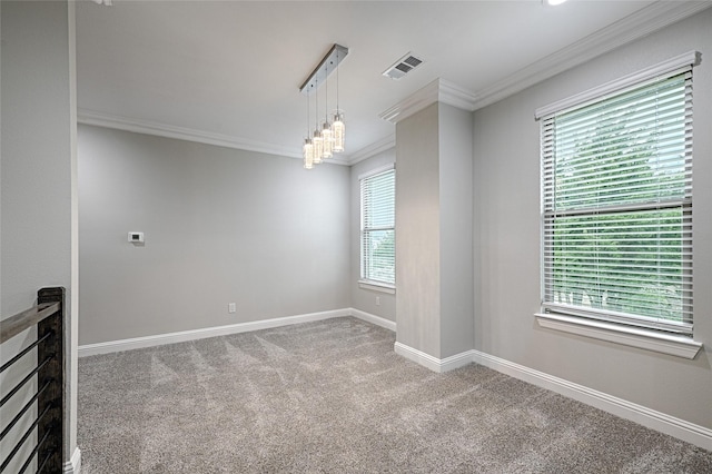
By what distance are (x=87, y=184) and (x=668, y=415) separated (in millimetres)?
5427

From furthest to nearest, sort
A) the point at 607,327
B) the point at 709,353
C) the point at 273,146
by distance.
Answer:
the point at 273,146 → the point at 607,327 → the point at 709,353

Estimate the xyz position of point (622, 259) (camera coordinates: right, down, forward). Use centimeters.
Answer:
(187, 16, 226)

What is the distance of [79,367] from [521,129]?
15.7 ft

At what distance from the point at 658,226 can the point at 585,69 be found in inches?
49.6

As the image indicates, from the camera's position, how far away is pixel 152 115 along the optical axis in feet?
11.7

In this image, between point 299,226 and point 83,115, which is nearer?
point 83,115

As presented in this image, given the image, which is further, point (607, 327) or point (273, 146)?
point (273, 146)

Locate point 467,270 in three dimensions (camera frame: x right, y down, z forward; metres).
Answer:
(1.12, 0.34, 3.22)

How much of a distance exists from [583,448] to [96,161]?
5035 millimetres

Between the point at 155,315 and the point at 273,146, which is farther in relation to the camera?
the point at 273,146

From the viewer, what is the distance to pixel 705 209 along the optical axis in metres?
1.88

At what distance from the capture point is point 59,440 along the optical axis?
1.56 metres

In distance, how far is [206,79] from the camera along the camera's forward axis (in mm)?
2811

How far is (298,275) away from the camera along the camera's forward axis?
488 centimetres

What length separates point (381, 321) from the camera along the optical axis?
4633 millimetres

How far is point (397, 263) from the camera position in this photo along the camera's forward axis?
3555 mm

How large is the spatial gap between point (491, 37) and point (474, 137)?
1.08 metres

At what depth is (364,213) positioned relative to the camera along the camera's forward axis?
512 centimetres

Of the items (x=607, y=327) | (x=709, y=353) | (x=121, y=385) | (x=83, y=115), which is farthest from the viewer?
(x=83, y=115)

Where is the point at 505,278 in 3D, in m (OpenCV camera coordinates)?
(1.37, 0.38, 2.95)

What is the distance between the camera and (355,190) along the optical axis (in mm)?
5277

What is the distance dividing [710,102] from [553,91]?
3.15ft
